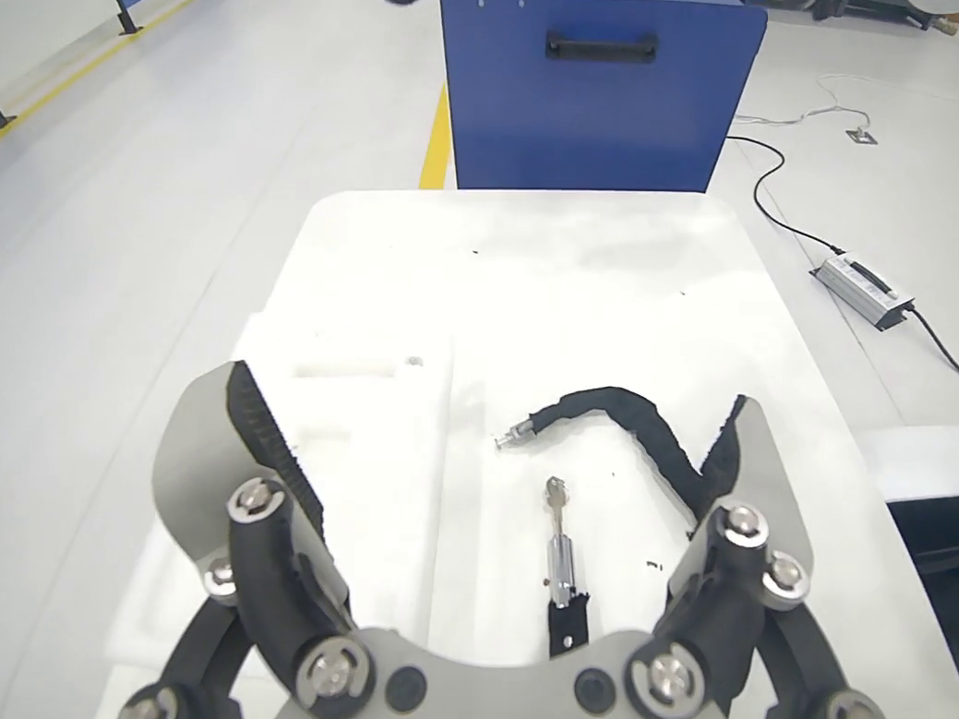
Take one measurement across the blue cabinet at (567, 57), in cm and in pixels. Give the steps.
Actual span ≈ 40.2 cm
Endpoints: (444, 55), (753, 60)
Span in pixels = sqrt((753 - 444)^2 + (60 - 55)^2) = 309 px
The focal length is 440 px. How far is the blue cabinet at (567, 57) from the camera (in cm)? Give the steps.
Distance from the camera = focal length * actual span / span in pixels = 440 * 40.2 / 309 = 57.2 cm
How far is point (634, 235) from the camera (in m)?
0.579
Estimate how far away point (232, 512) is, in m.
0.077
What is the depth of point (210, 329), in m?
1.263
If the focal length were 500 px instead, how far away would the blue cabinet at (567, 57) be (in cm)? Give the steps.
Distance from the camera = focal length * actual span / span in pixels = 500 * 40.2 / 309 = 65.0 cm
